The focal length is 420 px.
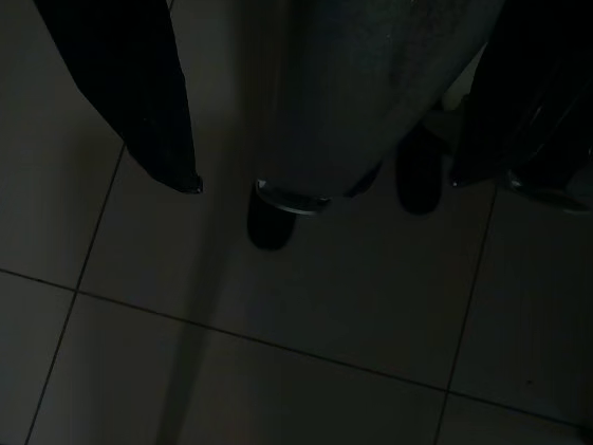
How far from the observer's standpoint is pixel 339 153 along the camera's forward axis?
168 mm

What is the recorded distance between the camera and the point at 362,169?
0.19m

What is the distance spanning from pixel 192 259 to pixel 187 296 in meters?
0.06

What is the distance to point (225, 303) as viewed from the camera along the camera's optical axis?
64.2 cm

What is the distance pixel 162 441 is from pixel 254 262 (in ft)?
1.01

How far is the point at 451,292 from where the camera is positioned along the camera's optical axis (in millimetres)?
676

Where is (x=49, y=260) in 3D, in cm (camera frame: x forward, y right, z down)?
(62.3, -37.2, 5.7)

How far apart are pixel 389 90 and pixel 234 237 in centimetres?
54.4

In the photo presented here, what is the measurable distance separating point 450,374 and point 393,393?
3.89 inches

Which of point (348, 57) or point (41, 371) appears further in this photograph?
point (41, 371)

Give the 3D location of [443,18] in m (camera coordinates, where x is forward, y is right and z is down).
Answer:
(0.094, 0.032, -0.045)

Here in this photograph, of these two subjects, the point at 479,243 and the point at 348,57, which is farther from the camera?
the point at 479,243

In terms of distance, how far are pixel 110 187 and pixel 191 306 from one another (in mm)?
218

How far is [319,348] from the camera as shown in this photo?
0.66 metres

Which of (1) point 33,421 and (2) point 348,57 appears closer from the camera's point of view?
(2) point 348,57

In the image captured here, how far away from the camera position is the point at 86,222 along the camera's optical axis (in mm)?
630

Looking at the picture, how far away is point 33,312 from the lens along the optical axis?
618mm

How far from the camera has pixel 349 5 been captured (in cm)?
10.0

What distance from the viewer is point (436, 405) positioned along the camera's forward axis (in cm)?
67.1

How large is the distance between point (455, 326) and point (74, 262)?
23.71 inches

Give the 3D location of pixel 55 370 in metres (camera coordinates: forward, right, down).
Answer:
(0.618, -0.363, 0.223)
